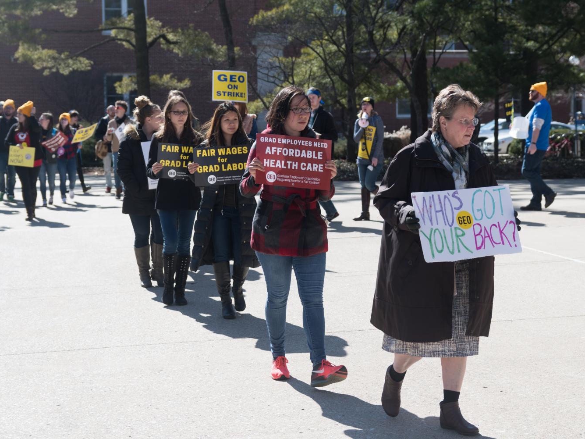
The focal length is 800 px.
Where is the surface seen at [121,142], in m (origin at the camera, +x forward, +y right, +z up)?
(8.00, -1.70, 0.76)

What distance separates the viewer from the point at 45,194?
52.1 ft

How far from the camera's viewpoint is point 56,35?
3596 cm

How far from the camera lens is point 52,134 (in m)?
16.5

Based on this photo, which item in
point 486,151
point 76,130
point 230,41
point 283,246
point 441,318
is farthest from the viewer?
point 486,151

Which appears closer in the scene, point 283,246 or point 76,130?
point 283,246

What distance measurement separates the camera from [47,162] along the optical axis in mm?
15936

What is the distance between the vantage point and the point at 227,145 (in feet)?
22.2

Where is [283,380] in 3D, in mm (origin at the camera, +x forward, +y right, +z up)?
(5135, -59, -1024)

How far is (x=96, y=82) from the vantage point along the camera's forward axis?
112ft

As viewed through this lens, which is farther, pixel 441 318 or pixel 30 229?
pixel 30 229

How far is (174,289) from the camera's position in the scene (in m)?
7.50

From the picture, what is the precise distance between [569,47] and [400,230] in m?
19.0

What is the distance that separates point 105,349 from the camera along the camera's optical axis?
5934 mm

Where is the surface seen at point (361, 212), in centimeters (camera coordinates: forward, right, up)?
(1307, 112, 11)

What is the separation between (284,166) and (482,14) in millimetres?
18531

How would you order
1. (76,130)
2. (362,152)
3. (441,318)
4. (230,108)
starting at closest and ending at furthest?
(441,318) → (230,108) → (362,152) → (76,130)

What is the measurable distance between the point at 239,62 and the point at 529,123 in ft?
54.2

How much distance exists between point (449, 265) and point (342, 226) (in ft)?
26.2

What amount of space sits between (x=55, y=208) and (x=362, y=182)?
6.53 meters

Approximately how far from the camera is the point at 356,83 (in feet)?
78.1

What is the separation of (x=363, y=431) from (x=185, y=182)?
3.64m

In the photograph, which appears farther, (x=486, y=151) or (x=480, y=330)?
(x=486, y=151)
